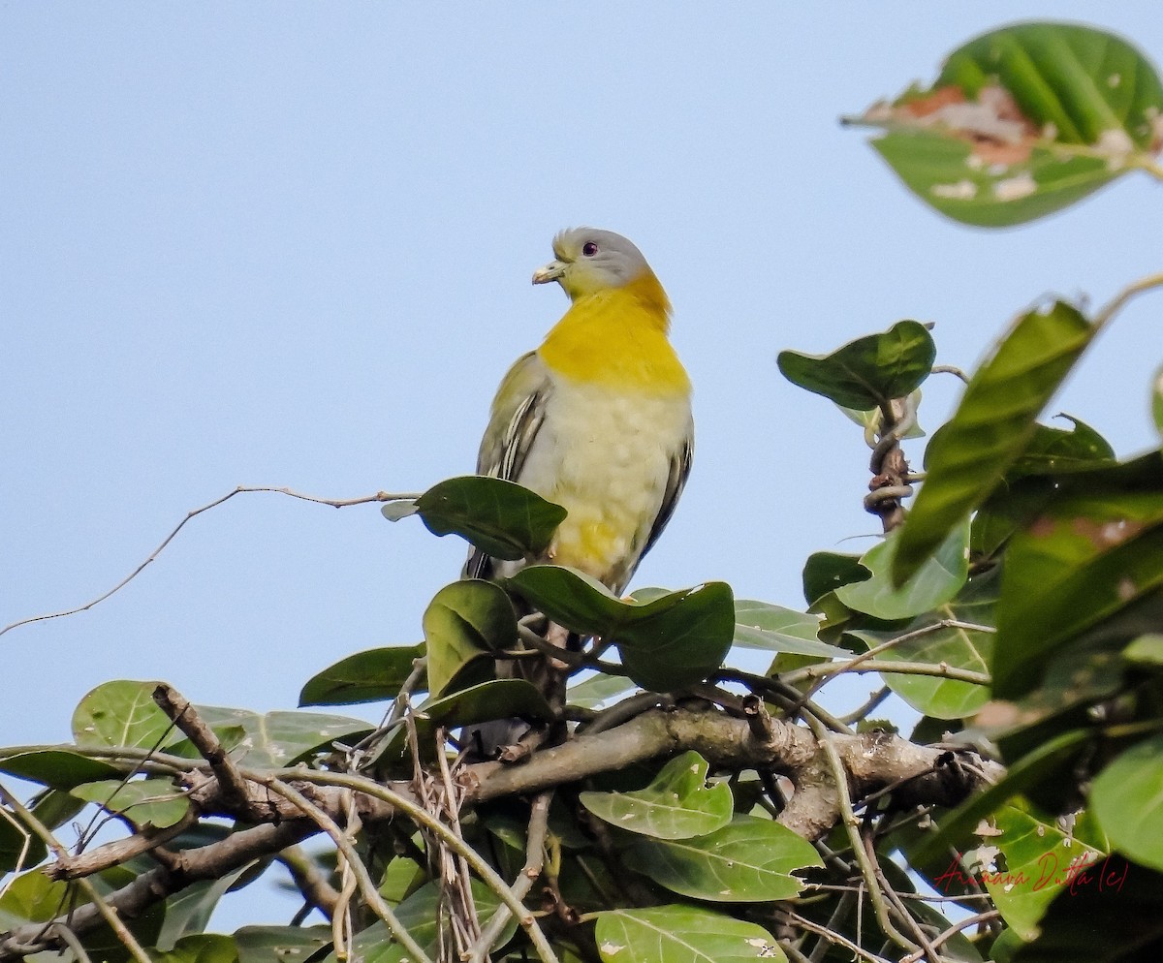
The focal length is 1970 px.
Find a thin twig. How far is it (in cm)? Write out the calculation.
Position in the image: (855, 840)
Edges: (810, 719), (908, 951)
Apparent size = sqrt((908 - 810)**2 + (951 - 719)**2) = 252 px
Physical size ~ 13.1 cm
Distance = focal length * physical size / apparent size = 1970 * 13.1 / 252 = 102.4 cm
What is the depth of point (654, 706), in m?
1.084
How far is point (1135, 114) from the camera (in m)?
0.712
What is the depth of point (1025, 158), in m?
0.714
